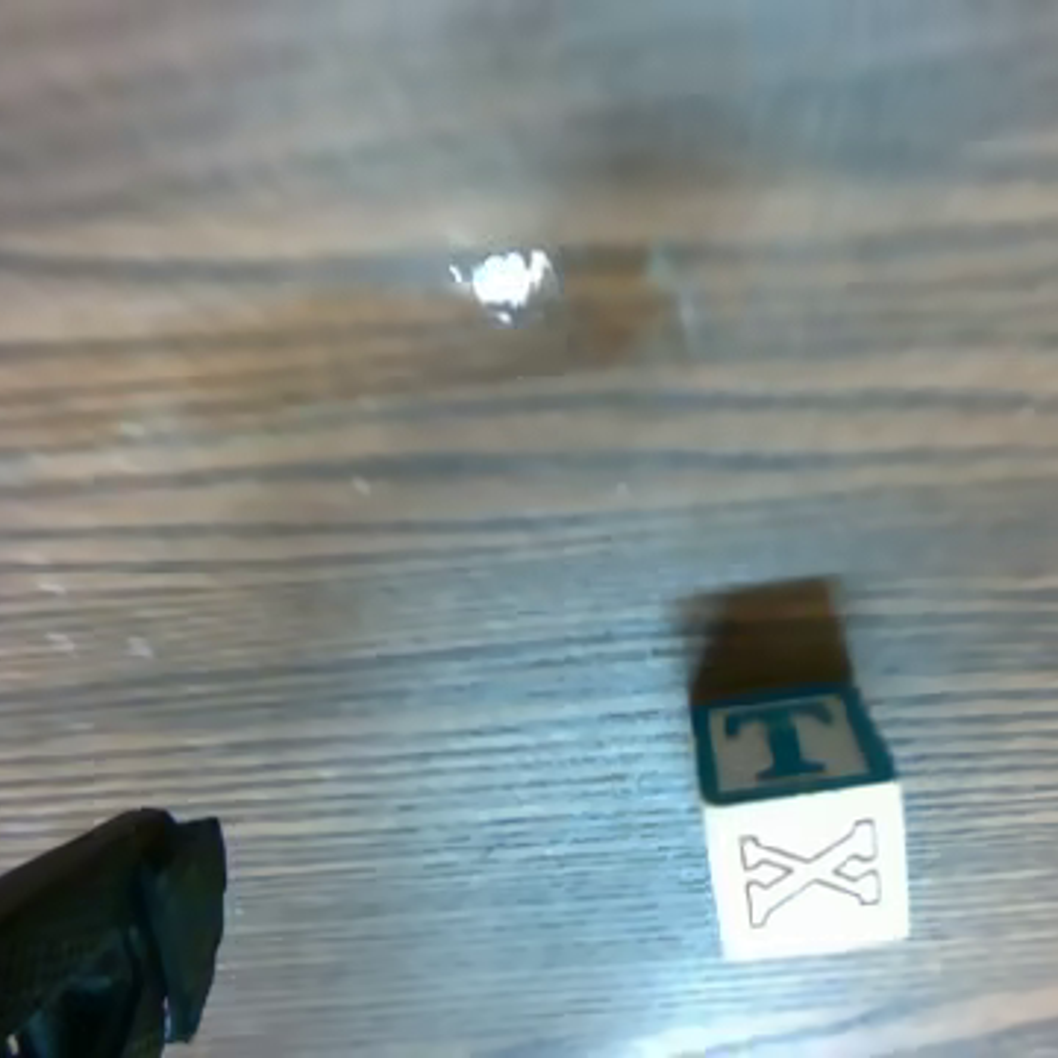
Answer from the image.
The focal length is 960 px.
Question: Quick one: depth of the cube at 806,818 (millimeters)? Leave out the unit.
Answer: 140

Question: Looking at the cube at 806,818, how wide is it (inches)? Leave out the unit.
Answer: 1

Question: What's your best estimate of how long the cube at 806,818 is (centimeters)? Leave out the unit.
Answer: 4

